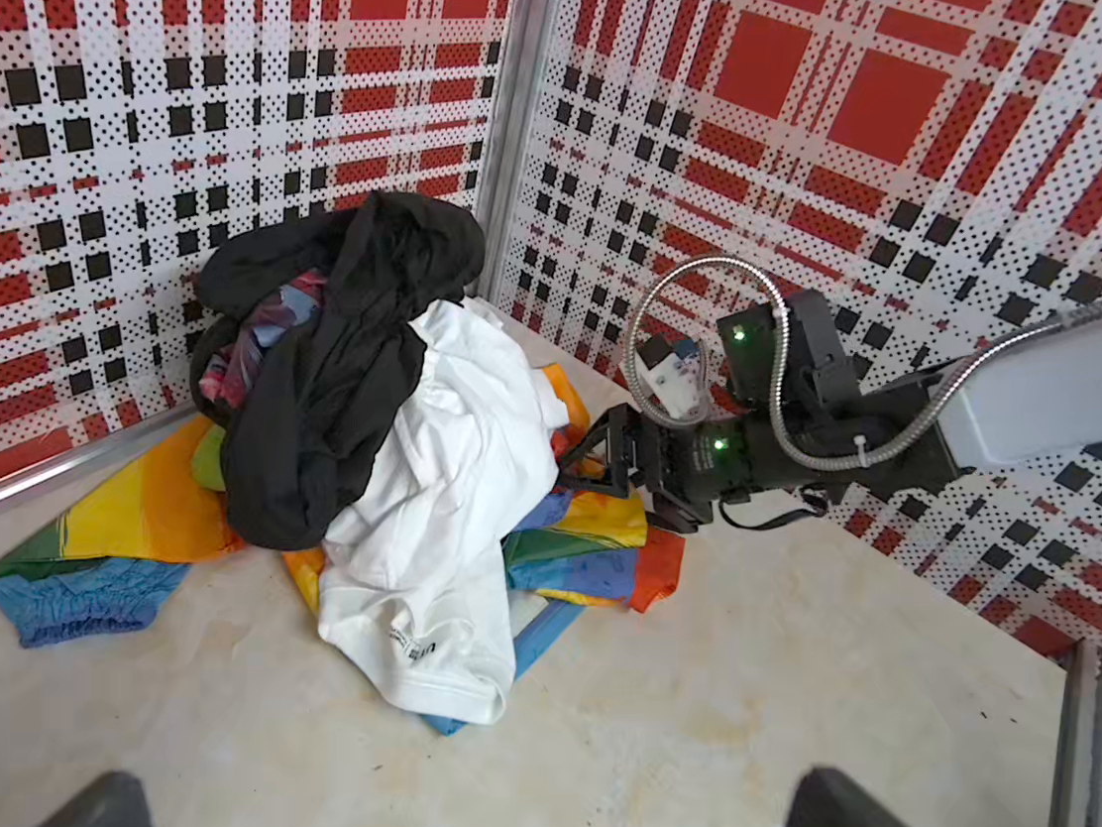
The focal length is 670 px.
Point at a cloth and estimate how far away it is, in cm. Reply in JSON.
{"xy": [397, 251], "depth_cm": 47.9}
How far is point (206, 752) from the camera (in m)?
0.418
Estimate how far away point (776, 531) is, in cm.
65.2
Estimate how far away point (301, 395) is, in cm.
44.3
